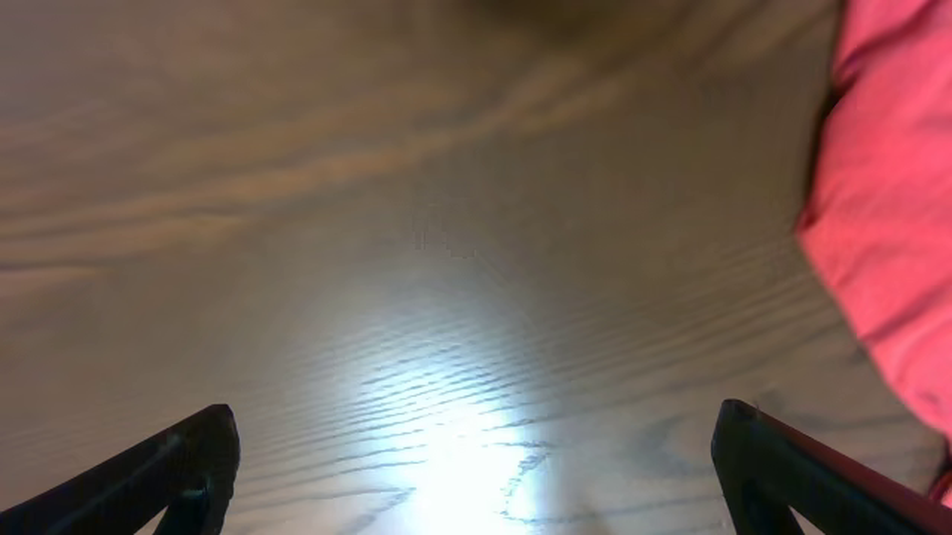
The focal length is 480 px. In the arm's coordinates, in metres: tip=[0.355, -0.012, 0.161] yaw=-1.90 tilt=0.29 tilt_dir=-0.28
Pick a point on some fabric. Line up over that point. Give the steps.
Fabric: at (873, 231)
Where the gripper would land: (477, 284)
Offset right in the picture ≈ 0.212 m
Offset up in the picture ≈ 0.033 m
Picture right, in the arm's axes = (cos(yaw), sin(yaw)) = (cos(-1.90), sin(-1.90)) = (-0.323, -0.946)
Picture up, in the arm's axes = (-sin(yaw), cos(yaw)) = (0.946, -0.323)
Move = offset right × picture right + offset up × picture up = 0.212 × (-0.323, -0.946) + 0.033 × (0.946, -0.323) = (-0.037, -0.211) m
Goal = tip + move = (0.355, -0.012) + (-0.037, -0.211) = (0.318, -0.223) m
Length of the move = √((-0.037)² + (-0.211)²) = 0.214 m
Lined up before moving (within 0.02 m)? 0.214 ≥ 0.02, so no
